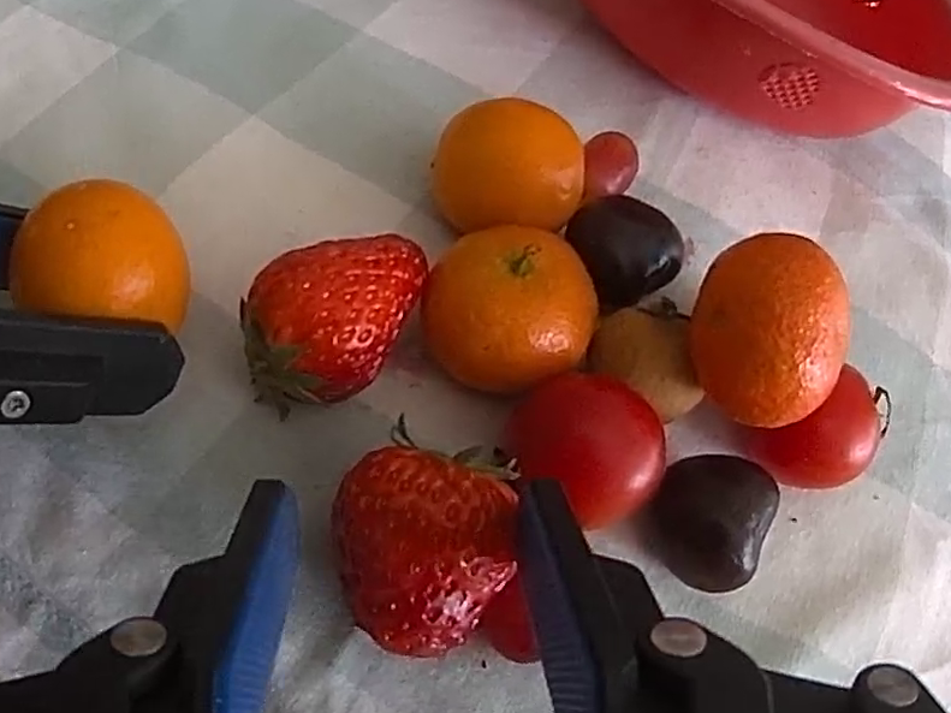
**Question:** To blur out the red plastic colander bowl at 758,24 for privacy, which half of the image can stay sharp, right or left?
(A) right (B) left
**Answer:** (B)

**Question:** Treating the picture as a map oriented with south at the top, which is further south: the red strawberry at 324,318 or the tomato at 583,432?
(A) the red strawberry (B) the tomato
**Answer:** (A)

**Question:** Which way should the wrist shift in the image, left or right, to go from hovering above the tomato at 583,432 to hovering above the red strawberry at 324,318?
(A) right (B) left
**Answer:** (B)

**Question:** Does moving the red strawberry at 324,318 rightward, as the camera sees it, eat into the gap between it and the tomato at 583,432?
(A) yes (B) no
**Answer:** (A)

